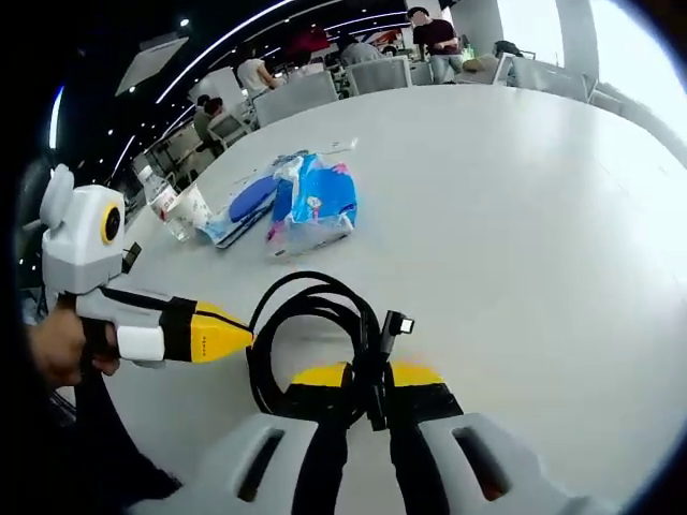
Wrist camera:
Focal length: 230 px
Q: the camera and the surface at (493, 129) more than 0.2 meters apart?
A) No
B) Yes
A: B)
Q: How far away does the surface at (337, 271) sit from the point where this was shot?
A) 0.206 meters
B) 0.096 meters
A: A)
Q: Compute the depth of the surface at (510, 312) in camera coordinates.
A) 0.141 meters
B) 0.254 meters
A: A)
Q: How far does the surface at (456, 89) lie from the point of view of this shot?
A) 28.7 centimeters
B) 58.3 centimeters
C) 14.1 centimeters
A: B)
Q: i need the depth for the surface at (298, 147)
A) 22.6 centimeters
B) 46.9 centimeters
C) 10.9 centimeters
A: B)
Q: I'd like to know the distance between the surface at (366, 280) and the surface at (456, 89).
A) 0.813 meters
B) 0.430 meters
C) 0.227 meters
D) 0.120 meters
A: A)
